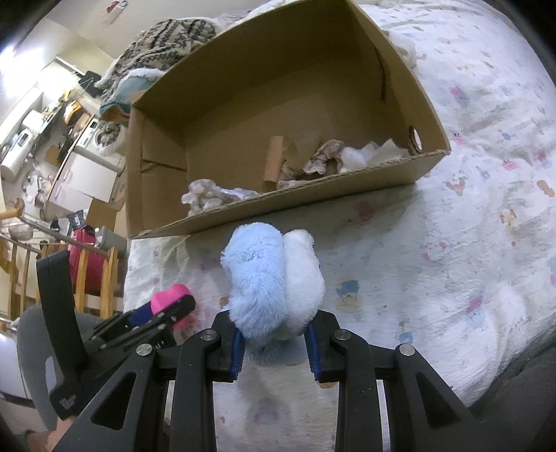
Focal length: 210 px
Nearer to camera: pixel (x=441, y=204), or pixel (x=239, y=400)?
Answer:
pixel (x=441, y=204)
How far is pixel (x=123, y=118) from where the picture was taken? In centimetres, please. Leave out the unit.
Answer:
40.4
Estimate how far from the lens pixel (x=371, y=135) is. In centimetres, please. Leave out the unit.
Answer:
18.0
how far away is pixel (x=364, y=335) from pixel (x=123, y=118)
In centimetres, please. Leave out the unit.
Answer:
68.6
